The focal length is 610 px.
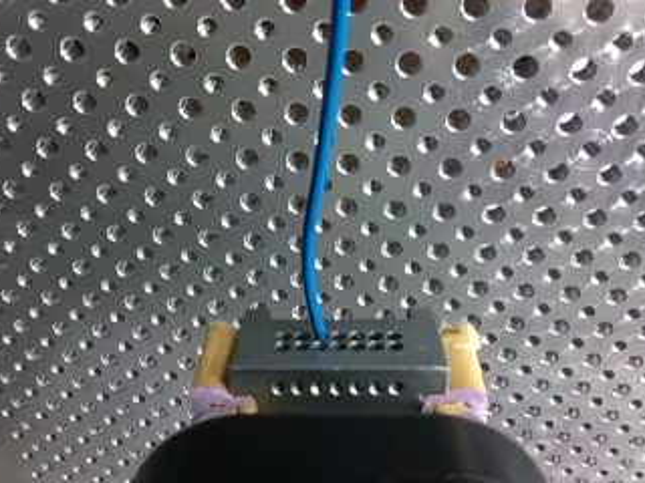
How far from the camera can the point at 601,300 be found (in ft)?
0.873

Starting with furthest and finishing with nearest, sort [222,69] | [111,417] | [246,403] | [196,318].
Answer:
[111,417] → [196,318] → [222,69] → [246,403]

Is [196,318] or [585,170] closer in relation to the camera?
[585,170]

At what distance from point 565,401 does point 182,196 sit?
0.700 feet

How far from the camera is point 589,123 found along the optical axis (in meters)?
0.221

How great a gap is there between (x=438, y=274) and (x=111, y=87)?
0.497 feet

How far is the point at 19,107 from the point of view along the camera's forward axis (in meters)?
0.234

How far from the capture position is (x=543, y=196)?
0.784 ft

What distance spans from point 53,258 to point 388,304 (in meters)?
0.153

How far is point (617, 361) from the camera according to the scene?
0.286m

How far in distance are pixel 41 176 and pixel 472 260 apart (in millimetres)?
183

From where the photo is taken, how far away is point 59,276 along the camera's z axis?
28.2 centimetres

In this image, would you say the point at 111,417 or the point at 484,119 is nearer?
the point at 484,119

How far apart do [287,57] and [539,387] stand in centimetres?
20.4

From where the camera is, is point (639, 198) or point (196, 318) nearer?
point (639, 198)

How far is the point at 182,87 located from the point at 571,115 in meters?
0.144

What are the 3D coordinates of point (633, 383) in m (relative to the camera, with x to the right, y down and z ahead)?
(0.153, 0.070, 0.294)

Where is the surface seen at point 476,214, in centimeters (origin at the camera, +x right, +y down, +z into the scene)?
(6.3, -1.1, 24.6)

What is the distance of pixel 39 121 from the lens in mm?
237

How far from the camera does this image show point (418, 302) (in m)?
0.276

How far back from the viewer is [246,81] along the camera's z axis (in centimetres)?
22.1

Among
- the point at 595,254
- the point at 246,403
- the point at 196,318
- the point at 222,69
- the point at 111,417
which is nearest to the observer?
the point at 246,403

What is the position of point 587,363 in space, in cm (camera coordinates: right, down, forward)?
(12.8, 5.9, 29.0)
